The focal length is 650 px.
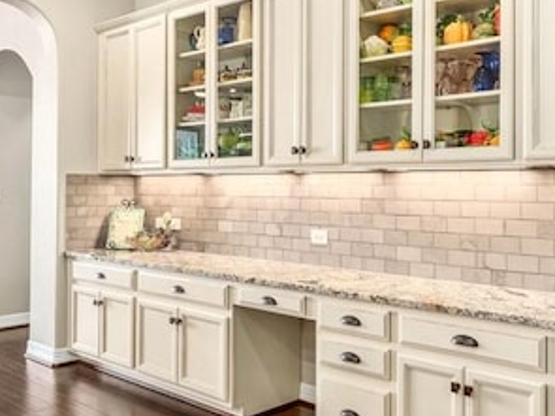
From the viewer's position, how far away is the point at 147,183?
517 cm

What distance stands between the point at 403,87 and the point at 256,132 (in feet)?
3.23

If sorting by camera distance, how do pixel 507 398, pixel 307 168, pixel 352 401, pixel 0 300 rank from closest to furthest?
1. pixel 507 398
2. pixel 352 401
3. pixel 307 168
4. pixel 0 300

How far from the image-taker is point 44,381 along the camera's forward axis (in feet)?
15.1

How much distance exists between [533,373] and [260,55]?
2.35m

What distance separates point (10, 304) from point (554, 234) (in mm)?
5249

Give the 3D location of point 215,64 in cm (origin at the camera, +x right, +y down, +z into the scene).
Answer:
(-39, -92, 417)

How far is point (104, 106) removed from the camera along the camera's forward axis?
5.07 m

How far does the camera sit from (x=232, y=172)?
4.10 m

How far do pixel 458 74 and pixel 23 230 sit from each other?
496cm

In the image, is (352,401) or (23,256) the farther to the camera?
(23,256)

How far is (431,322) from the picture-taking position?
8.67 feet

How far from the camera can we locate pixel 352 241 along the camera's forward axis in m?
3.73

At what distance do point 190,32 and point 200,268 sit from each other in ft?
5.52

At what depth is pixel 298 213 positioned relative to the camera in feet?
13.3

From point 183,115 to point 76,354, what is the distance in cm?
195

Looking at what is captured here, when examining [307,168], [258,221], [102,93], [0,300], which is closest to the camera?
[307,168]

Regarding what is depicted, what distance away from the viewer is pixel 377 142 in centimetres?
328

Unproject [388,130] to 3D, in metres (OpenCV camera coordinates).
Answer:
(0.58, -0.40, 3.31)

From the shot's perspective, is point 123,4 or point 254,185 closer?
point 254,185

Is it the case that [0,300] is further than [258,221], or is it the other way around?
[0,300]

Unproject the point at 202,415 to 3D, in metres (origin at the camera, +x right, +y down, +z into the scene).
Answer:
(-0.42, 1.17, 3.81)

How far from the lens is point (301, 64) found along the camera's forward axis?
3.54 m
